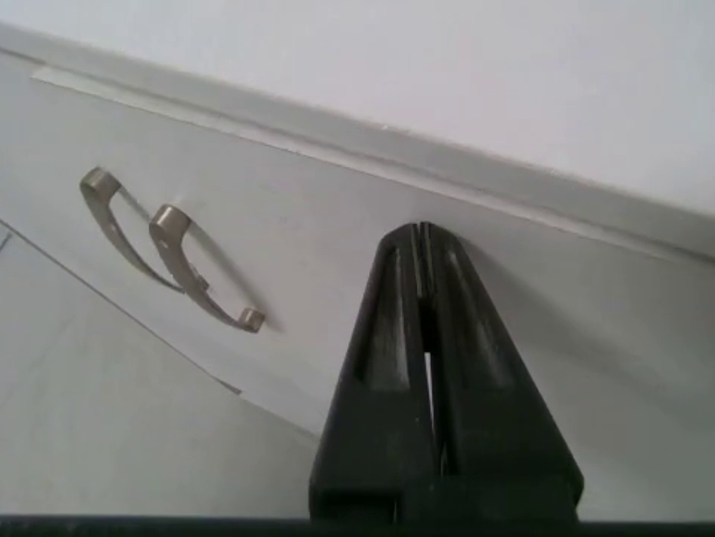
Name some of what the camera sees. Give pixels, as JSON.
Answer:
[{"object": "handles", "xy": [170, 260]}]

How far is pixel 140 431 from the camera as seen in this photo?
3.350ft

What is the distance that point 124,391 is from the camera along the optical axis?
1.072 m

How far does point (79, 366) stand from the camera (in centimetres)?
112.8

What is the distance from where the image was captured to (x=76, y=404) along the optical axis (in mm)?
1083

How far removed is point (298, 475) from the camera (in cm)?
91.3

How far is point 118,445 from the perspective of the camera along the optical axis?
1.020 m

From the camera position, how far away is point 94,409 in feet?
3.504

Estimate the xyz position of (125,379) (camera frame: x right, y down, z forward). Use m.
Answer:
(-0.504, 0.242, 1.085)

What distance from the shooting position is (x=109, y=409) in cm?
106.2

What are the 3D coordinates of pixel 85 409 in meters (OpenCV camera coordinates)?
(-0.584, 0.303, 1.073)
